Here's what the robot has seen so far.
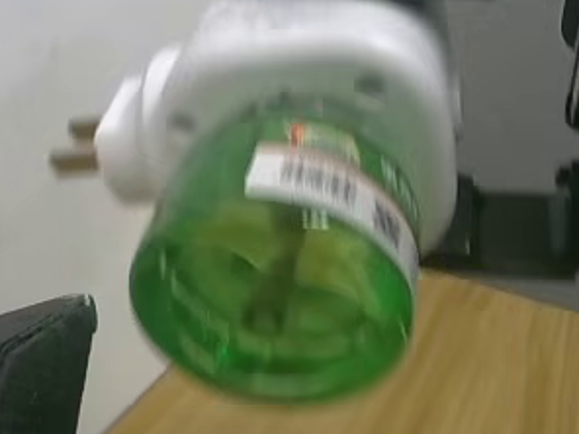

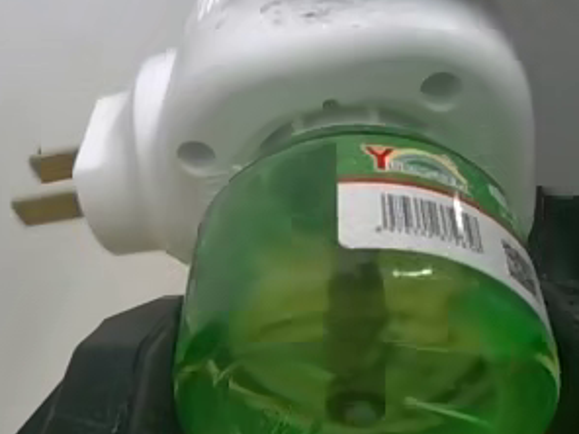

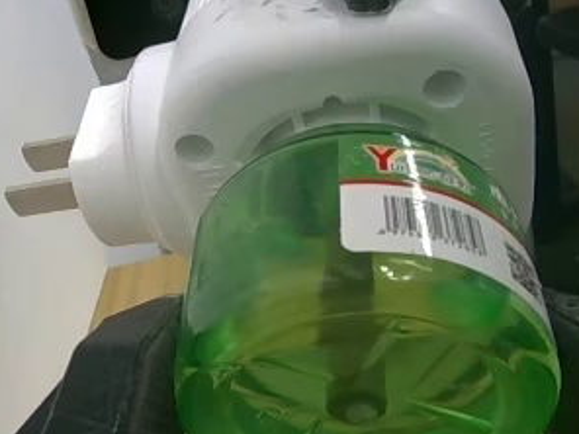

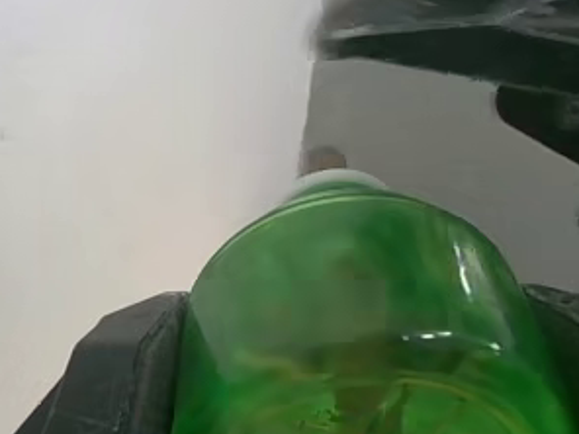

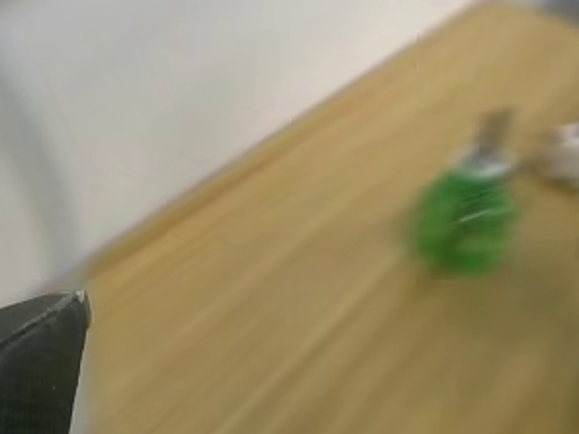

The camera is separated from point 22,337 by 3.2 inches.
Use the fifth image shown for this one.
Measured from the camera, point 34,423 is 3.2 inches away.
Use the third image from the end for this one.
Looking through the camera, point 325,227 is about 3.2 inches away.
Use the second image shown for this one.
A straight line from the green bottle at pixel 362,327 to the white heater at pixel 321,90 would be 1.3 inches long.
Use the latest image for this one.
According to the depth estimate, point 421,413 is 12.5 inches from the camera.
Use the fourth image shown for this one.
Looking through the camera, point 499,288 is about 3.4 inches away.
